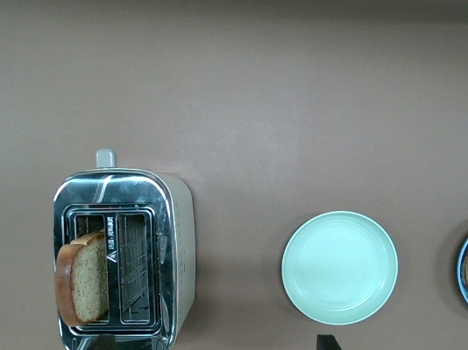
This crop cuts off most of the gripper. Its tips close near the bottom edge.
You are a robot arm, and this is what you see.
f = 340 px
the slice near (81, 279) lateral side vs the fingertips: Left
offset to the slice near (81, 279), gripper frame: Left 17.3 centimetres, down 3.4 centimetres and forward 22.6 centimetres
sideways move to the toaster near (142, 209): Left 10.8 centimetres
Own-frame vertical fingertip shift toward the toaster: Up
